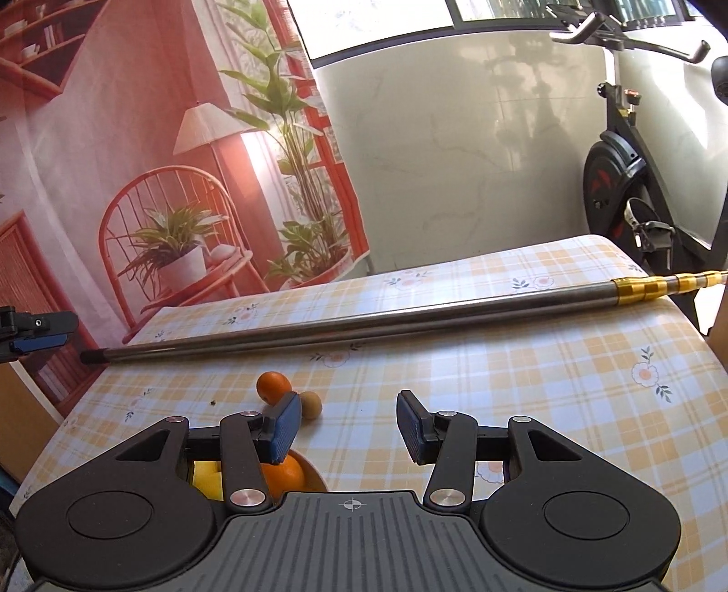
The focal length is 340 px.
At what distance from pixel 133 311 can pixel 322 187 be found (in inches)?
29.40

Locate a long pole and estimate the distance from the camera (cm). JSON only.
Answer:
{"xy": [364, 321], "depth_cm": 38.3}

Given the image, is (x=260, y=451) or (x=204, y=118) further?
(x=204, y=118)

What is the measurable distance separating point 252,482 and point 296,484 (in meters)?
0.190

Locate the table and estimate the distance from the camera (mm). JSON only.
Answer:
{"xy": [546, 387], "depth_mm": 256}

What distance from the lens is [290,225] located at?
3.529ft

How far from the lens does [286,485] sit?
0.226 m

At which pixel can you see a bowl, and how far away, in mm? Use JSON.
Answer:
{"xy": [316, 476], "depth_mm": 230}

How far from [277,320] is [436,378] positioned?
27.3cm

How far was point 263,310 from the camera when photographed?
0.545m

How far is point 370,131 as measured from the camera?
121.4 cm

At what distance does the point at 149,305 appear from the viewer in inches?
30.99

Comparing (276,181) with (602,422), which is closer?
(602,422)

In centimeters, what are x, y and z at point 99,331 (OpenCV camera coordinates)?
(-62.8, 3.3, 68.6)

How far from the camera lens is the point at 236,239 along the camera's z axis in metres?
0.945

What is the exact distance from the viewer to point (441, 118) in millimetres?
1135

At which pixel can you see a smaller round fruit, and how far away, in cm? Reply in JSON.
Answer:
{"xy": [312, 403], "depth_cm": 31.1}

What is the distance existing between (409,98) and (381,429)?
1279 millimetres

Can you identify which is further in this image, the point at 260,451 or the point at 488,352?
the point at 488,352

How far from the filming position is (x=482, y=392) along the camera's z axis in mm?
280

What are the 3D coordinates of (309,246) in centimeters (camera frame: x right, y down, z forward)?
(-13.9, -24.7, 114.4)
